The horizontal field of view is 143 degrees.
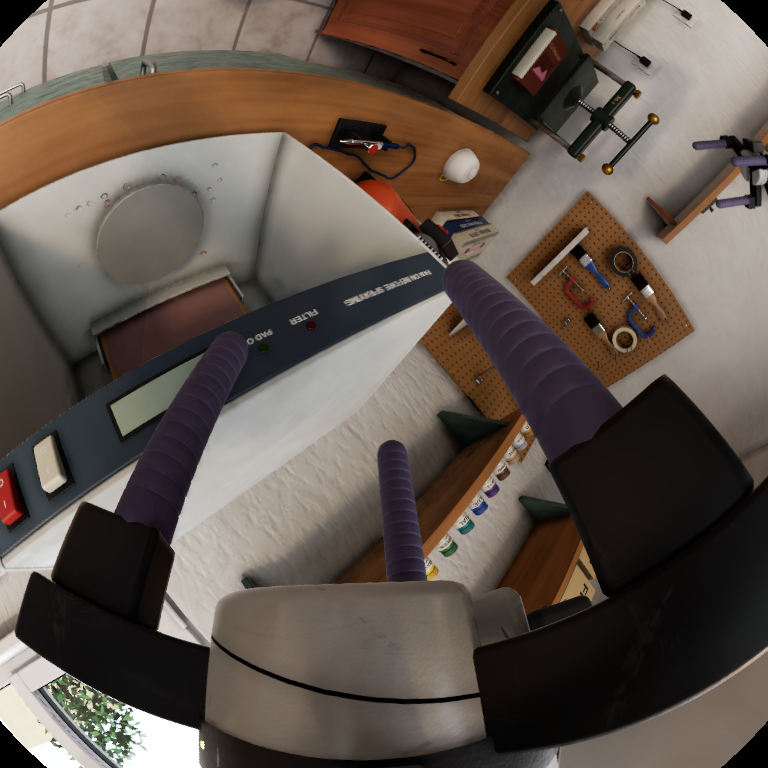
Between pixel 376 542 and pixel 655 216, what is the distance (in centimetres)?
143.2

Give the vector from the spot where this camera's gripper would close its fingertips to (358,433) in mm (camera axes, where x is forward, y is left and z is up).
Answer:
(612, 52, -132)

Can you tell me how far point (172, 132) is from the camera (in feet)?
0.750

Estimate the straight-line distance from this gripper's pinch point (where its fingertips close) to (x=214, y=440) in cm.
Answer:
10.5

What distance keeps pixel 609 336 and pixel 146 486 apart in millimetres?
1453

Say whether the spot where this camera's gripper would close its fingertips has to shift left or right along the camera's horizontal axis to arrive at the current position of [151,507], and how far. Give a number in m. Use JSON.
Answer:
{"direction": "left", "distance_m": 0.044}

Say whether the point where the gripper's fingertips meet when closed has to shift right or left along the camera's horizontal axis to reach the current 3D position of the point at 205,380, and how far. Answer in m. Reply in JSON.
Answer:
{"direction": "left", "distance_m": 0.049}

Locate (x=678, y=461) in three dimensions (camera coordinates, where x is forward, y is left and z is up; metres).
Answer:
(0.026, -0.038, -0.010)

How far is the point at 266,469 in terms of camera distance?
392mm

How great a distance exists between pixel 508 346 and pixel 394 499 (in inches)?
3.89

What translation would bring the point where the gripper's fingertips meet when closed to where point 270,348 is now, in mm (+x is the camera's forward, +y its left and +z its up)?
(38, 58, 12)

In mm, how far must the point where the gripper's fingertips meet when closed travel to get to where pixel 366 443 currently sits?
628

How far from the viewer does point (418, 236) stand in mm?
545

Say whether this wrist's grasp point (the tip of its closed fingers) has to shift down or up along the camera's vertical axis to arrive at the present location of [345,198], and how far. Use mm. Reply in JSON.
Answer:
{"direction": "up", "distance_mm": 225}

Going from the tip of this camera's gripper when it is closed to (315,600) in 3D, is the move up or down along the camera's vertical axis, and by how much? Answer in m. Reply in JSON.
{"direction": "down", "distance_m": 0.039}

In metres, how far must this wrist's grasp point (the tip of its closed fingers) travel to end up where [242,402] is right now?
0.071

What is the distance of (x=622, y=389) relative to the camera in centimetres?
112.6

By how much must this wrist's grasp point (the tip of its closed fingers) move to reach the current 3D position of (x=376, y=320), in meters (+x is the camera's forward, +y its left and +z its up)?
(0.085, -0.006, 0.037)

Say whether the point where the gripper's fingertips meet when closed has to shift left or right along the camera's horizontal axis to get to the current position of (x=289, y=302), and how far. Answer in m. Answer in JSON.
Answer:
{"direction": "left", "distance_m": 0.054}

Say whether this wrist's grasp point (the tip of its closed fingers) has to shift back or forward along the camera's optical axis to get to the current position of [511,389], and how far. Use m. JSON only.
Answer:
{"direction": "back", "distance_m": 0.078}
